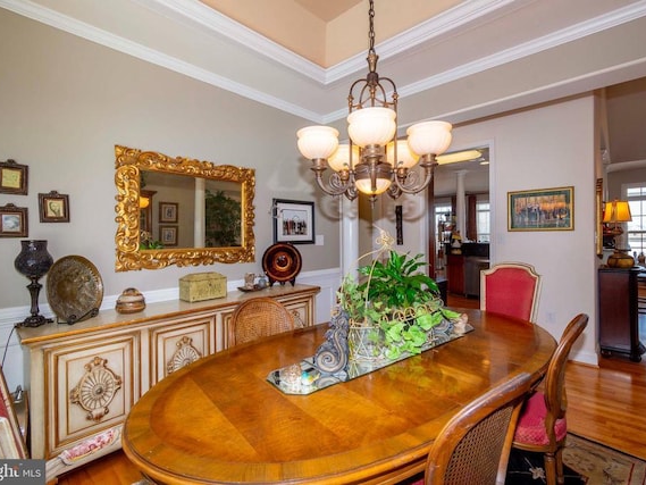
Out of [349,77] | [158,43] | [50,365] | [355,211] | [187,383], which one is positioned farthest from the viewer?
[355,211]

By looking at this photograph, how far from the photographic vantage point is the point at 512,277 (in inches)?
93.2

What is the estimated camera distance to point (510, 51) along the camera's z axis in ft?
7.69

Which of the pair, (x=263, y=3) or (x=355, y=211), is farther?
(x=355, y=211)

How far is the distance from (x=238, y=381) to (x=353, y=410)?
472 millimetres

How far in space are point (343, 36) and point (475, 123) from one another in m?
2.17

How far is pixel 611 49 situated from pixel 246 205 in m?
2.85

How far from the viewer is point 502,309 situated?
7.88ft

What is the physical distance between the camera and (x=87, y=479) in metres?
1.79

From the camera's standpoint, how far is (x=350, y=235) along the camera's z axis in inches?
148

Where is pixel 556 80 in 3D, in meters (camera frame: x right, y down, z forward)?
(1.64, -1.14, 2.23)

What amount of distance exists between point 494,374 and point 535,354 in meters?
0.35

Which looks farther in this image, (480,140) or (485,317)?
(480,140)

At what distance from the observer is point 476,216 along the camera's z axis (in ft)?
36.6

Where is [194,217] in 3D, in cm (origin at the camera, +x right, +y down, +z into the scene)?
(-104, -20, 266)

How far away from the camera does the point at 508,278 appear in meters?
2.39

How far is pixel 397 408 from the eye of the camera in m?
1.02

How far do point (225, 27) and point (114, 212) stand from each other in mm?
1471

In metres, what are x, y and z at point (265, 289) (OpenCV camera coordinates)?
(-0.51, 0.42, 2.89)

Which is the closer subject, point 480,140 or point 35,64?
point 35,64

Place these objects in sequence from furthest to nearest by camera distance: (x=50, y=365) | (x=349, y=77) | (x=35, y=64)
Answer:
(x=349, y=77), (x=35, y=64), (x=50, y=365)

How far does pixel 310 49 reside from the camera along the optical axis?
9.01 feet

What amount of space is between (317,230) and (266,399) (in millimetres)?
2617
